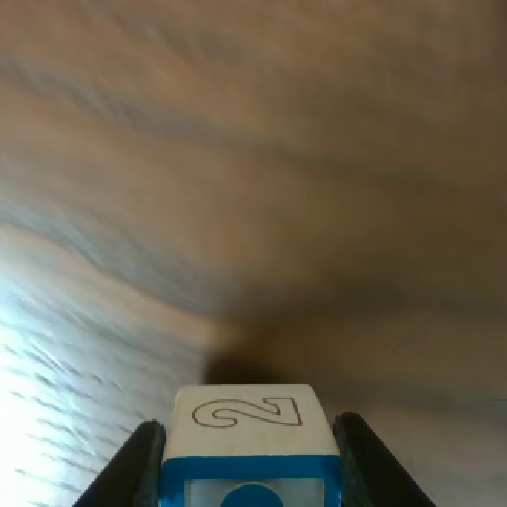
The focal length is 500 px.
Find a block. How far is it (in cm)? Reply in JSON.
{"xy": [251, 469], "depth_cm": 7.8}
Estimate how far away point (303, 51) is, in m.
0.105
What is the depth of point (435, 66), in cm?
10.6
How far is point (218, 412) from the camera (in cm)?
9.2
